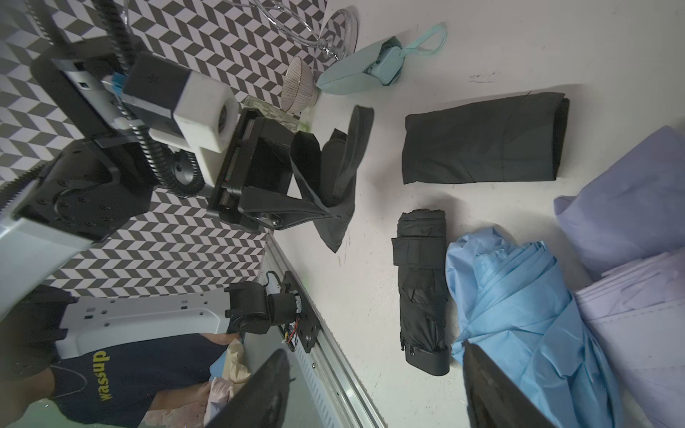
Input: The mint umbrella at pixel column 370, row 66 is how far from the camera? A rough figure will do.
Output: 361 mm
Input: Report the depth value at the point at column 598, row 63. A rough figure will do.
Output: 188 mm
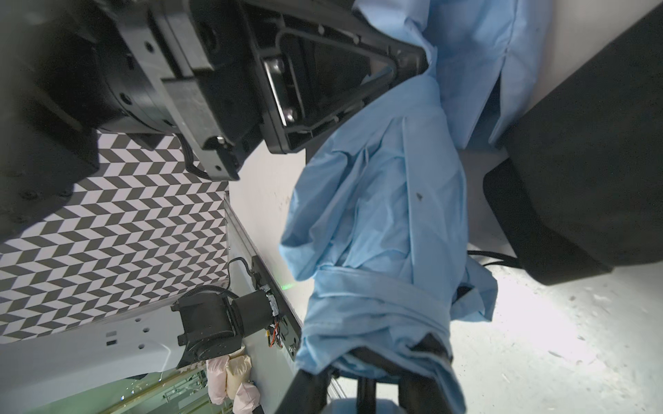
Input: The point at column 486, row 95 is how far from the camera? A rough figure will do.
Output: 102 mm
Input: Report the depth value at the light blue umbrella at pixel column 380, row 214. A rough figure will do.
Output: 84 mm
